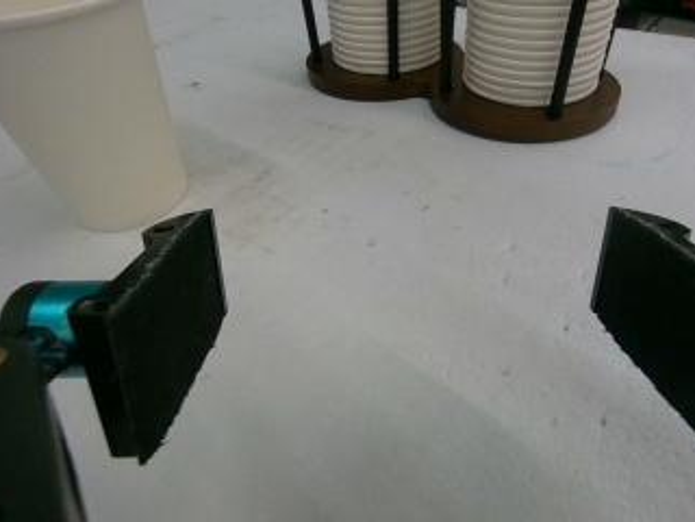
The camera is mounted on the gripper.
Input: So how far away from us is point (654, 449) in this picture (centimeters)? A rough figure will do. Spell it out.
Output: Twelve centimetres
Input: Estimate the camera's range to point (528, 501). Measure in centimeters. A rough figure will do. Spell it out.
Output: Eleven centimetres
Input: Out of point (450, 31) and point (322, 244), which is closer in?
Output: Point (322, 244)
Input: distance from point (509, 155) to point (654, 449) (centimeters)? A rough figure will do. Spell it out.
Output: Fifteen centimetres
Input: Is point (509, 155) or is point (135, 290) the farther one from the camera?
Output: Point (509, 155)
